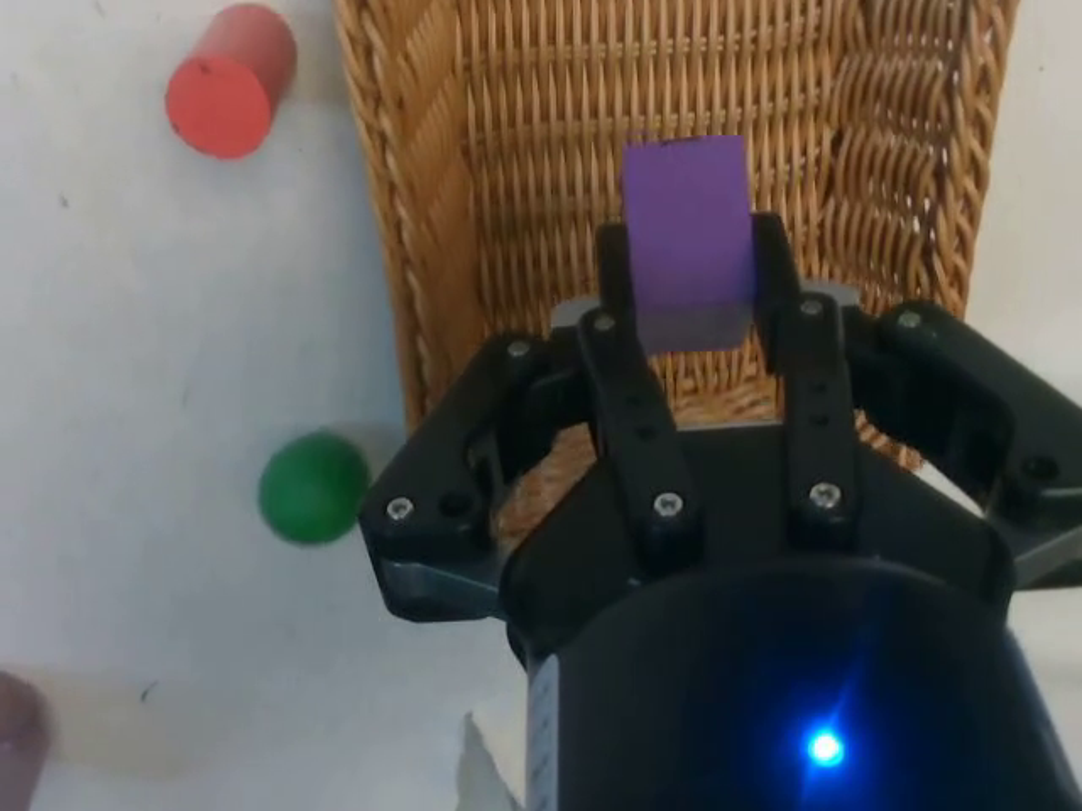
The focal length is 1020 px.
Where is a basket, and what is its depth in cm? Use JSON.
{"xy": [878, 203], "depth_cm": 35.3}
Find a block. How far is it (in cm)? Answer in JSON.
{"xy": [687, 237], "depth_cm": 20.6}
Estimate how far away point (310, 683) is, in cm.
50.5
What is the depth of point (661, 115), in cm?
35.1
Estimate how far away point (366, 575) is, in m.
0.470
